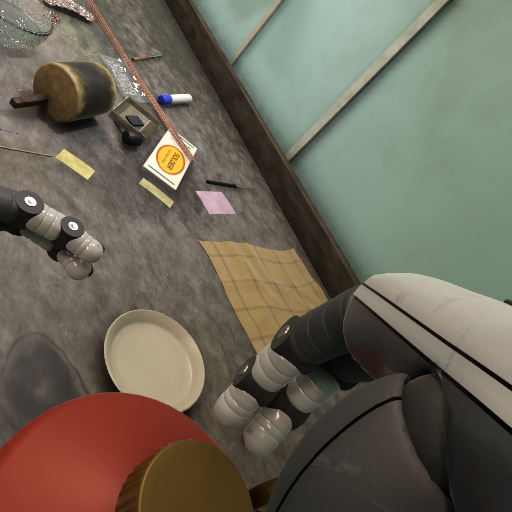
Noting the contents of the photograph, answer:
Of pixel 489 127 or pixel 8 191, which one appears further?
pixel 489 127

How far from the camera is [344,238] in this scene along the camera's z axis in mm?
744

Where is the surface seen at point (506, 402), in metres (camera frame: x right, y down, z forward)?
(0.034, 0.020, 0.065)

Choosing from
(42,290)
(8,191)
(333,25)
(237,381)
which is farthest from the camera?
(333,25)

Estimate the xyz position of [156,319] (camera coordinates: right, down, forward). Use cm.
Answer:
(-9.3, 6.0, 44.5)

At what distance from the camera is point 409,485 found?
0.074m

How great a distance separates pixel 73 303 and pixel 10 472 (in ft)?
0.847

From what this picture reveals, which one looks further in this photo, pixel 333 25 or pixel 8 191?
pixel 333 25

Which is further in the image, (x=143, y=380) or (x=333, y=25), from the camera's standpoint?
(x=333, y=25)

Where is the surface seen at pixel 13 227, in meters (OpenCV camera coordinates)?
(-0.139, -0.016, 0.273)

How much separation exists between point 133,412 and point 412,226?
1.816 ft

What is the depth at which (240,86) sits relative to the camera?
85.7 centimetres

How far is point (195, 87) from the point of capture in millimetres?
849

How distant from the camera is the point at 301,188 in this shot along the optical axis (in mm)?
762

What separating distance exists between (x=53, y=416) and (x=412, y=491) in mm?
156

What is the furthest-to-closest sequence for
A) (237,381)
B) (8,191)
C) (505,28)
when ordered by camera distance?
(505,28) > (8,191) > (237,381)

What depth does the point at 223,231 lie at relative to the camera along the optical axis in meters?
0.632

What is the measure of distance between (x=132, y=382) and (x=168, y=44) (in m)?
0.702

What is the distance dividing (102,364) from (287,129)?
563mm

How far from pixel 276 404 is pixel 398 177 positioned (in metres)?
0.567

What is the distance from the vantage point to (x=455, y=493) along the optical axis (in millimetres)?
69

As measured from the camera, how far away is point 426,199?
0.662 metres

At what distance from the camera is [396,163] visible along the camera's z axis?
2.273 ft
